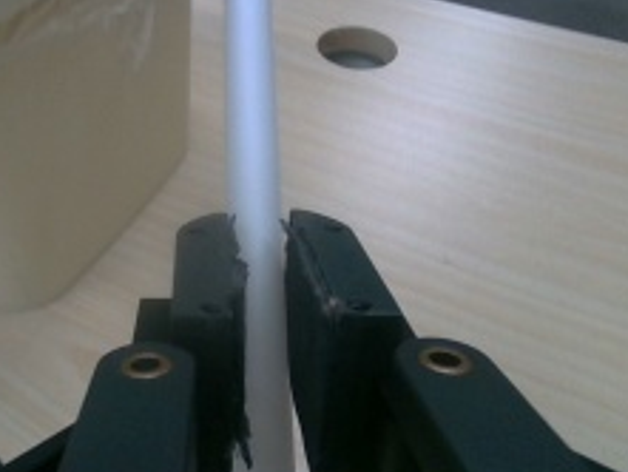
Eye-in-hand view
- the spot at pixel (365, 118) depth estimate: 349 mm.
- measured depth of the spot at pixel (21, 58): 166 mm.
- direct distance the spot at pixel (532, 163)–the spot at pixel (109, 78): 222 mm.
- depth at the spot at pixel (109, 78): 213 mm.
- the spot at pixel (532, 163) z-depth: 338 mm.
